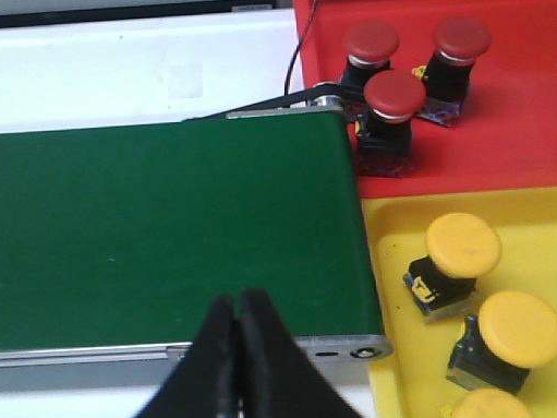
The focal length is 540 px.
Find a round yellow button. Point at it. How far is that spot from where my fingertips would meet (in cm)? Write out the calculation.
Where the fingertips would meet: at (248, 335), depth ≈ 11.7 cm
Round yellow button: at (522, 331), depth ≈ 25.1 cm
Forward = object depth - fingertip depth = 25.1 - 11.7 = 13.4 cm
Right of the fingertips ≈ 13.1 cm
Down from the fingertips ≈ 3.4 cm
Distance = √(forward² + right² + down²) = √(13.4² + 13.1² + 3.4²) = 19.0 cm
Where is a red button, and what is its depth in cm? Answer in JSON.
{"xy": [463, 37], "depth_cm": 36.0}
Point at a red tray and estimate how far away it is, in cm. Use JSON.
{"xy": [519, 134], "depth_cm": 40.5}
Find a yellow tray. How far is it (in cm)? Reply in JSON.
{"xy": [539, 223], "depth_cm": 36.1}
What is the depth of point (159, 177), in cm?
33.0
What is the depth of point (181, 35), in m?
0.505
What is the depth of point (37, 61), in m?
0.499
